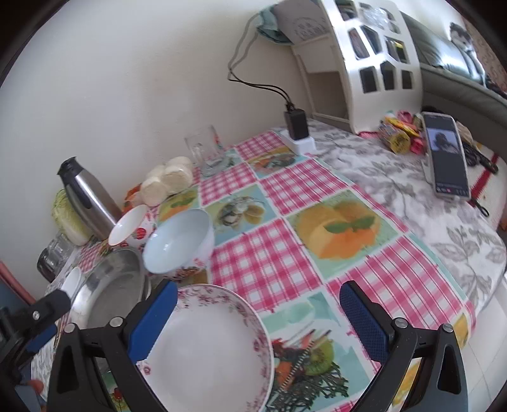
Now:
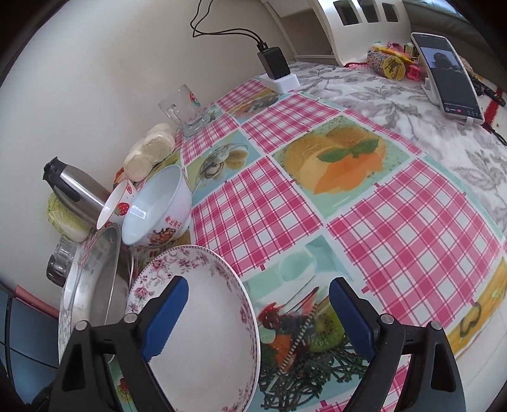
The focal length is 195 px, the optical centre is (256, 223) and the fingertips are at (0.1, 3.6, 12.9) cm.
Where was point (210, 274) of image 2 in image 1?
[228, 311]
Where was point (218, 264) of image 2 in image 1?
[240, 304]
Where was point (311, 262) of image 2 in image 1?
[311, 311]
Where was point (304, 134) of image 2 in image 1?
[315, 203]
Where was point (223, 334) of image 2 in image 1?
[236, 359]
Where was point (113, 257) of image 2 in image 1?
[125, 276]
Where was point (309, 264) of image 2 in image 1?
[310, 312]
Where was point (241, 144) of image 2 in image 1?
[259, 200]
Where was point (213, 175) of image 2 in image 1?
[231, 223]
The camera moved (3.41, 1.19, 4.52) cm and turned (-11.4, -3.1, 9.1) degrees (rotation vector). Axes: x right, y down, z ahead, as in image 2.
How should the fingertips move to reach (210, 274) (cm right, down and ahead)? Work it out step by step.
Same point in image 1: (228, 311)
Lens distortion: small
Corrected for the turn = (228, 311) rotated by (11.4, 3.1, -9.1) degrees = (250, 270)
Shift in x = 250 - 210 = 40 px
Pixels from centre = 250 - 256 = -6 px
Depth = (focal length · move right - pixels from centre · move ahead) / shift = (195 · 3.41 - (-6) · 4.52) / 40 = (664.95 - (-27.12)) / 40 = 692.07 / 40 = 17.3 cm
Right of the camera ≈ -4.3 cm
Down from the camera ≈ 4.8 cm
Offset = (right, down, depth) - fingertips = (-4.3, 4.8, 17.3) - (0.1, 3.6, 12.9) = (-4.4, 1.2, 4.4) cm
If I closed now, would that point be between the fingertips? no
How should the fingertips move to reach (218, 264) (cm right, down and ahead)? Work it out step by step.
Same point in image 1: (240, 304)
Lens distortion: small
Corrected for the turn = (240, 304) rotated by (11.4, 3.1, -9.1) degrees = (260, 262)
Shift in x = 260 - 218 = 42 px
Pixels from centre = 260 - 256 = 4 px
Depth = (focal length · move right - pixels from centre · move ahead) / shift = (195 · 3.41 - 4 · 4.52) / 42 = (664.95 - 18.08) / 42 = 646.87 / 42 = 15.4 cm
Right of the camera = (x - centre x) · depth / focal length = (218 - 256) · 15.4 / 195 = -3.0 cm
Down from the camera = (y - centre y) · depth / focal length = (264 - 223) · 15.4 / 195 = 3.2 cm
Offset = (right, down, depth) - fingertips = (-3.0, 3.2, 15.4) - (0.1, 3.6, 12.9) = (-3.1, -0.4, 2.5) cm
If I closed now, would that point be between the fingertips? no
